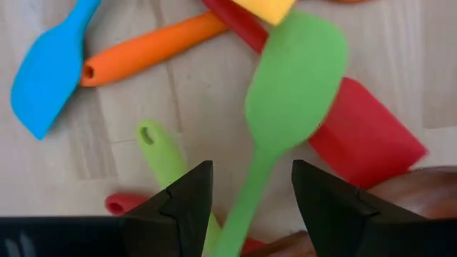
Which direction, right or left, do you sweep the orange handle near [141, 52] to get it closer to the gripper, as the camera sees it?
right
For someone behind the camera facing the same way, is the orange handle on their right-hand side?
no
